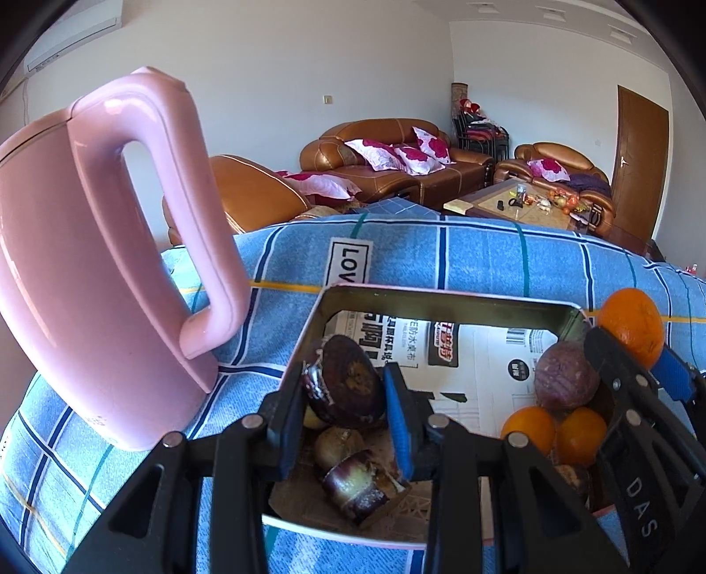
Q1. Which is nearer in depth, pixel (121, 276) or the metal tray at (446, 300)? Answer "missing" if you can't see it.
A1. pixel (121, 276)

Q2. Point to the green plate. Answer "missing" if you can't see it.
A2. missing

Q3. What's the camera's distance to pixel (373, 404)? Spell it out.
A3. four inches

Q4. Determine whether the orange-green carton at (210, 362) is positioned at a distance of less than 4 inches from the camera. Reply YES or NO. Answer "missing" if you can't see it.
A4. missing

